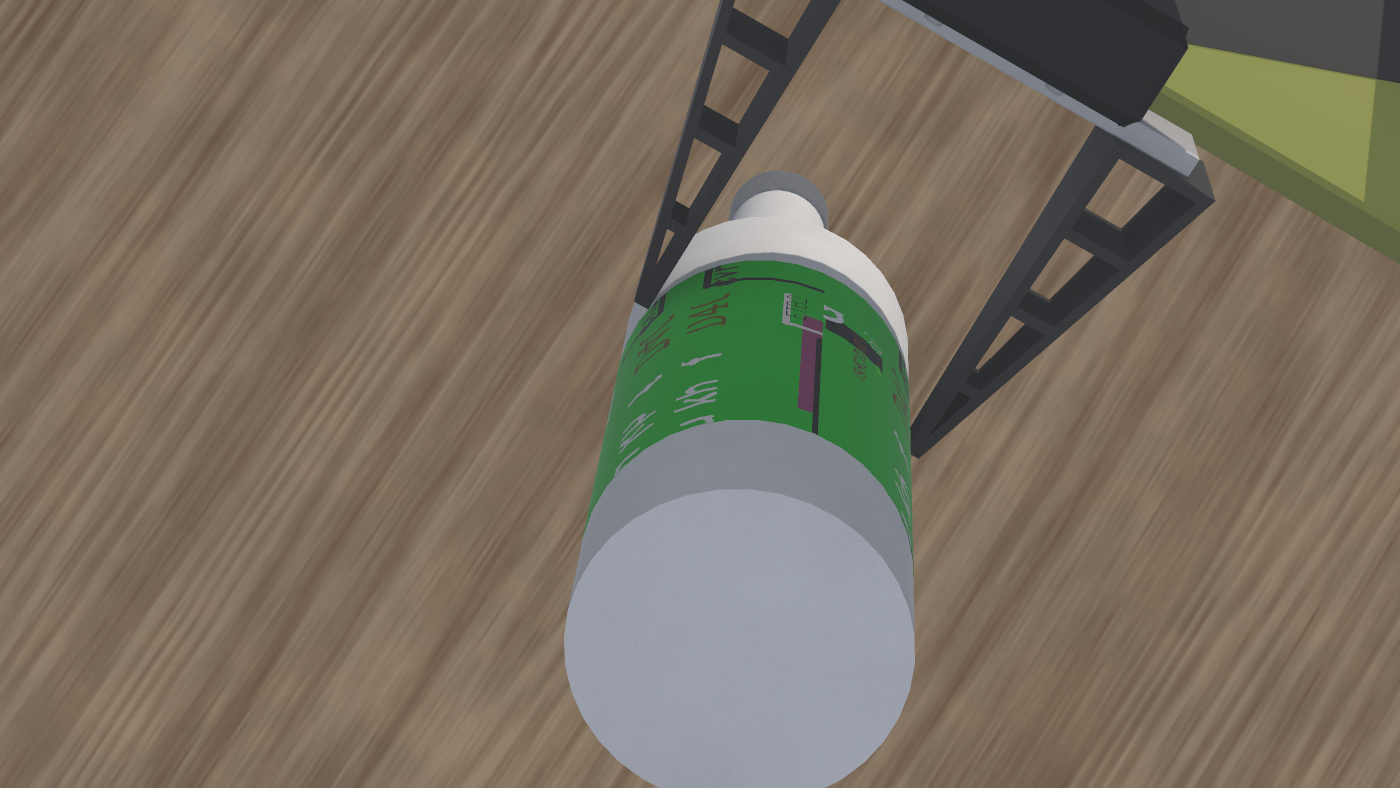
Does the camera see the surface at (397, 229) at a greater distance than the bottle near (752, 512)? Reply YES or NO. YES
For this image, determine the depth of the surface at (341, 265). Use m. 1.76
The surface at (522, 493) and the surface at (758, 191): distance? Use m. 0.78
